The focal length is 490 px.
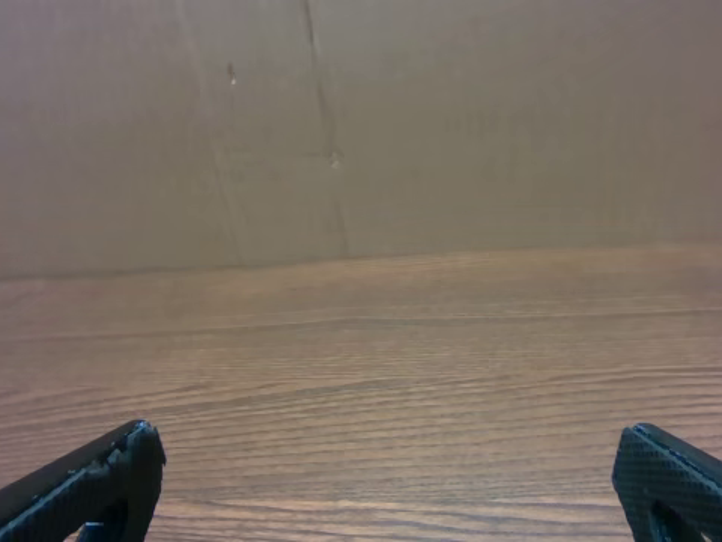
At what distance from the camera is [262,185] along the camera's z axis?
24.47 inches

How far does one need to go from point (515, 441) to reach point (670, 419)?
110 mm

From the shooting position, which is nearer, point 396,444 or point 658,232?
point 396,444

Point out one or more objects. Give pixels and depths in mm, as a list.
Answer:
- brown cardboard wall [515, 122]: 545 mm

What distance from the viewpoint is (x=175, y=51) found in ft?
1.849

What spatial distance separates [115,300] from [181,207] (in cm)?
14.3

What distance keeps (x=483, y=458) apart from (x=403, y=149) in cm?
37.2

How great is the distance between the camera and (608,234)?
0.584 metres

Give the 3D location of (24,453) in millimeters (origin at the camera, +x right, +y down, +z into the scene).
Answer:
(-260, 142, 390)

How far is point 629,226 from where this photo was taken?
1.889ft

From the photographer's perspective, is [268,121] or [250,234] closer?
[268,121]

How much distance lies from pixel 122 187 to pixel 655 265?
657mm

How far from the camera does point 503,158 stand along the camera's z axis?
1.850ft

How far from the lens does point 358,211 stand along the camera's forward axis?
61.9 cm

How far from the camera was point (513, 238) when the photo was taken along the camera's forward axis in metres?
0.604

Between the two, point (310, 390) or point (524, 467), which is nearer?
point (524, 467)

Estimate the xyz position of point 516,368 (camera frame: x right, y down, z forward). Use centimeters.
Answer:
(13.0, 8.1, 40.1)

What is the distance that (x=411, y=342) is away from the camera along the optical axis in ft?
1.492
